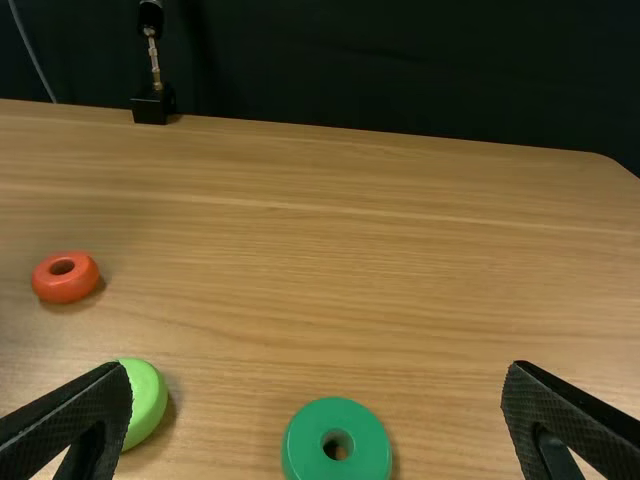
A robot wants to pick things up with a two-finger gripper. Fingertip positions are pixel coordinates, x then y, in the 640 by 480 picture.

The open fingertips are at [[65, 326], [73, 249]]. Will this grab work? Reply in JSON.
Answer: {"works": true}

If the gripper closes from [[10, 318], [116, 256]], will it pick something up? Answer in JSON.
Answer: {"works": true}

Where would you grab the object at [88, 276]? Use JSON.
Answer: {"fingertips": [[18, 301], [113, 268]]}

